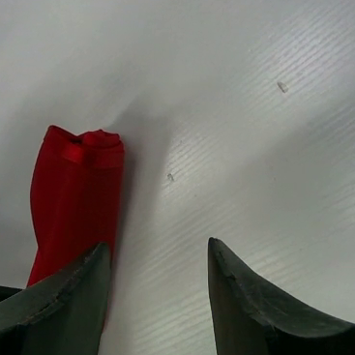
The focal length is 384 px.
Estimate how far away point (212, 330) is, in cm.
27.7
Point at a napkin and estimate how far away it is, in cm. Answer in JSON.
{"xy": [74, 194], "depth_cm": 20.9}
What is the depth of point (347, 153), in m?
0.23
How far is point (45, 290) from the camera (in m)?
0.10
